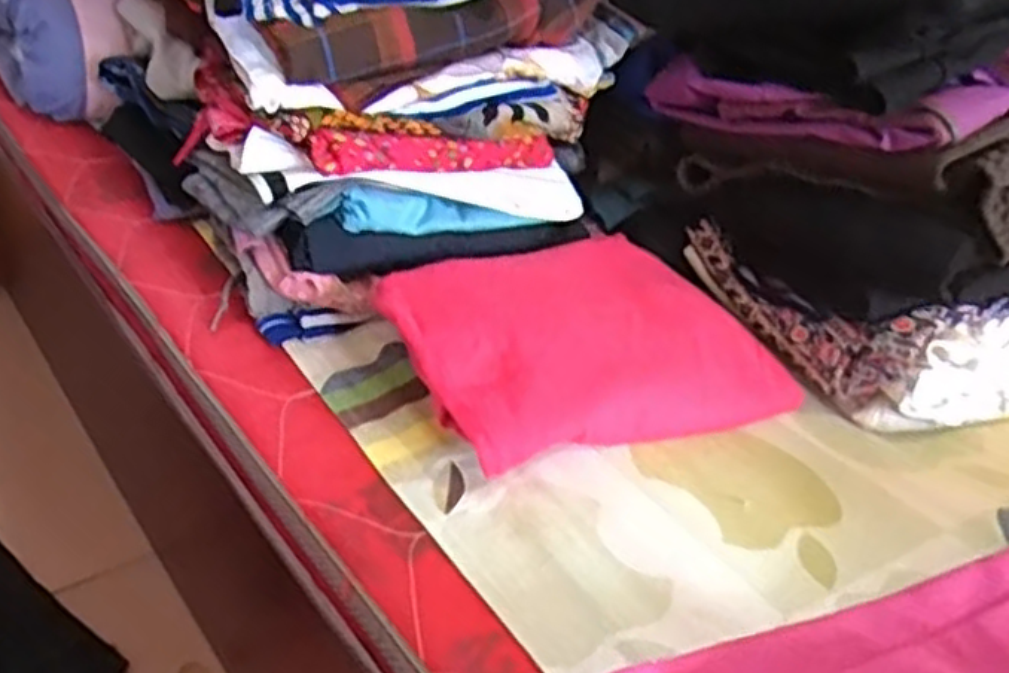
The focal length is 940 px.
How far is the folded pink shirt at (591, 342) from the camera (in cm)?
65.1
